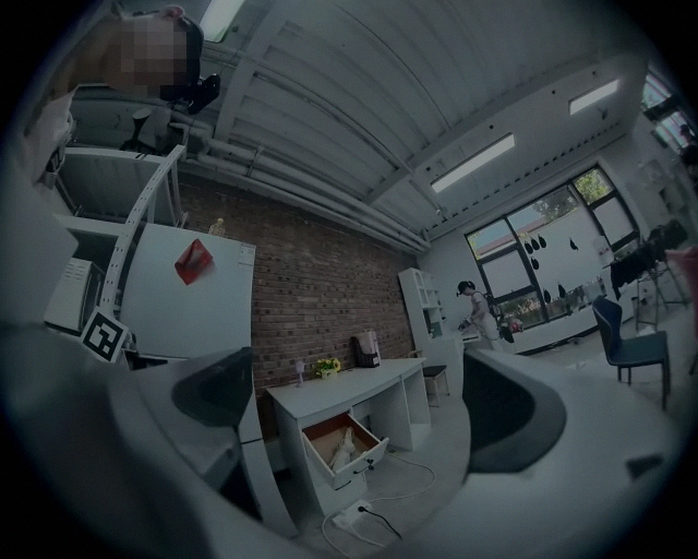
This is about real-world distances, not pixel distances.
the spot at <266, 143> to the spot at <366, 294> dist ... 221 cm
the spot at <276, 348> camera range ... 119 cm
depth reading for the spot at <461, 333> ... 241 cm
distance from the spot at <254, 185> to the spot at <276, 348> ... 167 cm
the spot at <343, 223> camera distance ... 245 cm
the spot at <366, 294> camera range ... 219 cm
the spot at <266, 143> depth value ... 145 cm
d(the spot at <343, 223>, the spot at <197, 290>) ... 216 cm
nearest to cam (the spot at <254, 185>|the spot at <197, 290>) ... the spot at <197, 290>
